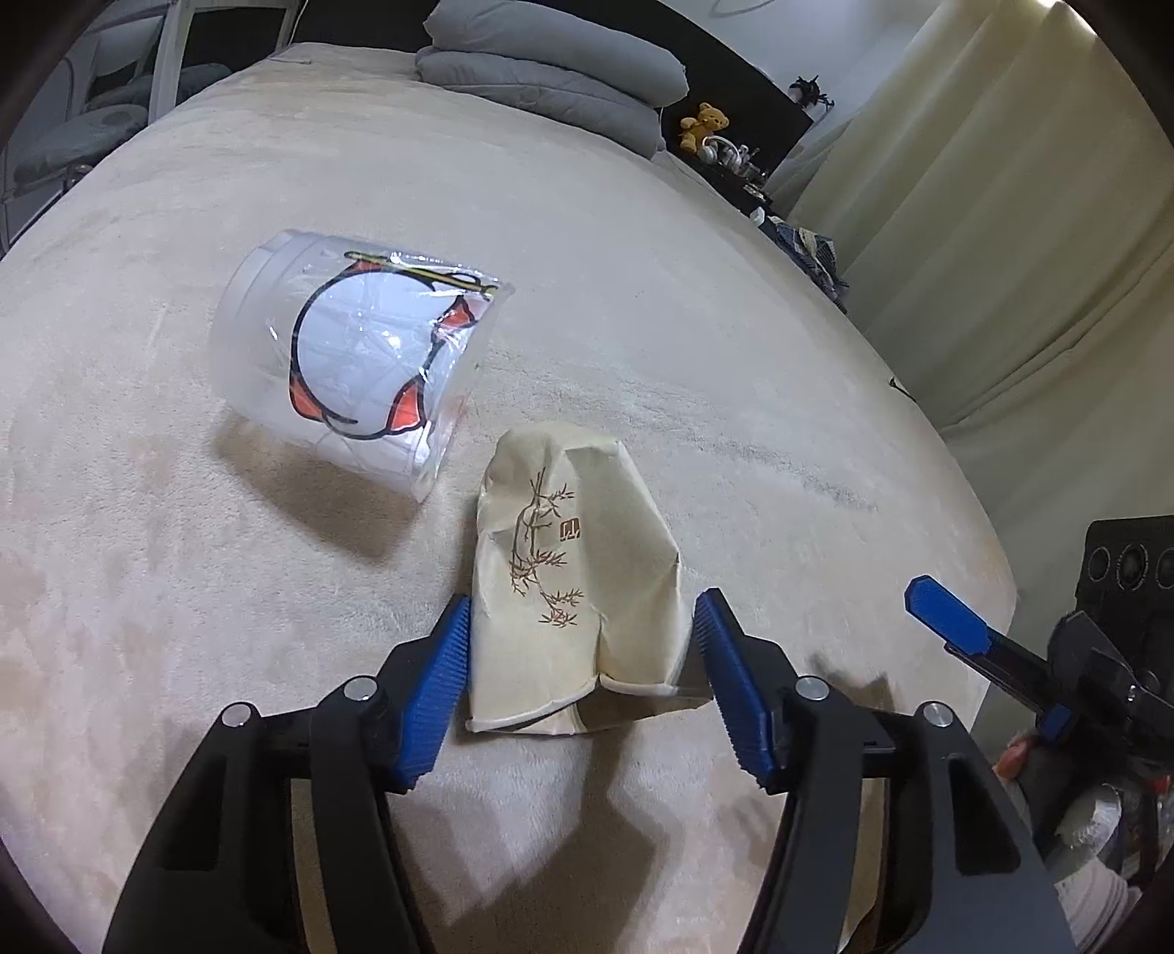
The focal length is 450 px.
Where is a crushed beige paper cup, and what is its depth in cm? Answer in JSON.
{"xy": [579, 587], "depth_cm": 11.5}
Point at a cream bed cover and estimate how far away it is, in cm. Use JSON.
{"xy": [660, 309], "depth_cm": 32.7}
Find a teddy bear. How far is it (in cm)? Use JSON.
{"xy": [704, 124], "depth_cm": 138.8}
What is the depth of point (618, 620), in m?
0.112
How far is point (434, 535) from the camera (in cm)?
14.2
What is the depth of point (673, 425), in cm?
24.3
